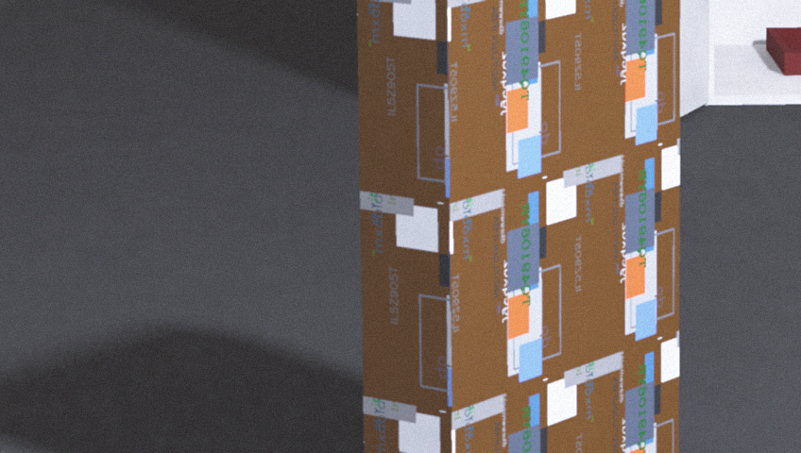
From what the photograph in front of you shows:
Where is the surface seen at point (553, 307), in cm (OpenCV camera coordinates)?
(7.5, 3.9, 174.2)

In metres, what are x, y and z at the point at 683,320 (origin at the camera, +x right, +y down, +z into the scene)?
(0.175, 0.058, 2.212)

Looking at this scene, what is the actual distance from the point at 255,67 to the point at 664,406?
135.8cm

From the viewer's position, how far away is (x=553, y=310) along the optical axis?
1742mm

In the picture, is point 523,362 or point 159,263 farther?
point 159,263

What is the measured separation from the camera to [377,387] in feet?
5.610

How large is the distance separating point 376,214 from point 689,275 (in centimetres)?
67.3

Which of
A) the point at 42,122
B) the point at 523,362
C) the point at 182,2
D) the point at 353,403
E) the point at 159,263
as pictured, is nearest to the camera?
the point at 523,362

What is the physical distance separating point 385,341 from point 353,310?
1.800 ft

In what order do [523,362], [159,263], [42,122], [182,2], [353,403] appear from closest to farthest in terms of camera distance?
[523,362], [353,403], [159,263], [42,122], [182,2]

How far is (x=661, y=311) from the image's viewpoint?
182.0 centimetres

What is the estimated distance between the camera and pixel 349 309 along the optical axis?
2.252 m

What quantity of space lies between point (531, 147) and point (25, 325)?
0.599 m

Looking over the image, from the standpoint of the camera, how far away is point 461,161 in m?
1.666

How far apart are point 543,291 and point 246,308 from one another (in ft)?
1.810

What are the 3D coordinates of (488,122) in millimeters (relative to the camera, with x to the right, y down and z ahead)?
(42, -49, 1680)

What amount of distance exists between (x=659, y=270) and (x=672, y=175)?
0.049 metres

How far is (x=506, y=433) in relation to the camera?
1723 millimetres

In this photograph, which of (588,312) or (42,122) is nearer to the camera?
(588,312)

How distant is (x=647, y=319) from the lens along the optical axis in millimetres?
1810

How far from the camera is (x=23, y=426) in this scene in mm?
1990

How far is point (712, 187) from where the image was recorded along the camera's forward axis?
2.609 m
